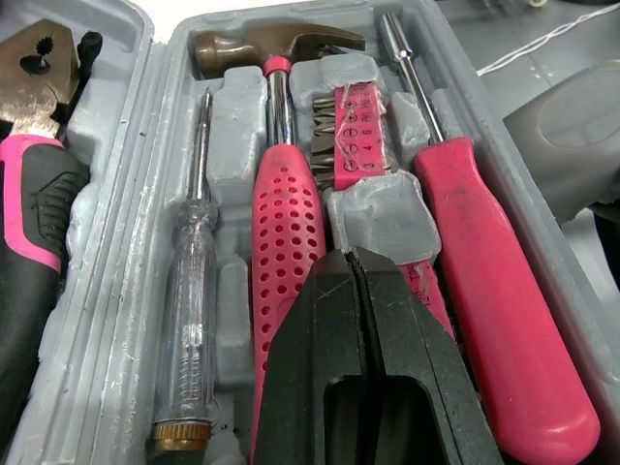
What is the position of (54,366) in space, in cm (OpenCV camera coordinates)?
(-6.0, 3.2, 8.8)

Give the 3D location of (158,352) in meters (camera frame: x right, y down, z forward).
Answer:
(-0.039, 0.031, 0.098)

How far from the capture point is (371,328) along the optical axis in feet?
0.21

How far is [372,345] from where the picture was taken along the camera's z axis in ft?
0.21

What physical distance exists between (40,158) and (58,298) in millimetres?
47

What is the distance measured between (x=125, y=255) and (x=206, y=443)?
54 millimetres

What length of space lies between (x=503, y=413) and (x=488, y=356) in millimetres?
12

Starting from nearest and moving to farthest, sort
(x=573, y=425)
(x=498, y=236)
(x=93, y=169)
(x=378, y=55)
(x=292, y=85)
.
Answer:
(x=573, y=425), (x=498, y=236), (x=93, y=169), (x=292, y=85), (x=378, y=55)

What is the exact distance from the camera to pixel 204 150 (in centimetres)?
13.4

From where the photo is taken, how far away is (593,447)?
0.258ft

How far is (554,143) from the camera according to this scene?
23.6cm

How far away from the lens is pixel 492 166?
0.398ft

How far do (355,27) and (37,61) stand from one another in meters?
0.13

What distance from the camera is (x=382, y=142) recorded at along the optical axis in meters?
0.13

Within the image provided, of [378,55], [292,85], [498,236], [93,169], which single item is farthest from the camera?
[378,55]

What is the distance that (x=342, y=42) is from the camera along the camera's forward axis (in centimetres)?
16.4

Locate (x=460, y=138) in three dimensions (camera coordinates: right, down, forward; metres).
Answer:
(0.049, -0.030, 0.123)

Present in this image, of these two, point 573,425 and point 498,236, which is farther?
point 498,236

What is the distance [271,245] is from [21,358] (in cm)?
6.6

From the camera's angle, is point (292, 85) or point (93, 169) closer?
point (93, 169)

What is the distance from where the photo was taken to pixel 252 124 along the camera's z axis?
13.8 cm

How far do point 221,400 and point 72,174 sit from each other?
0.273ft

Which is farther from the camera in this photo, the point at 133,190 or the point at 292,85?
the point at 292,85
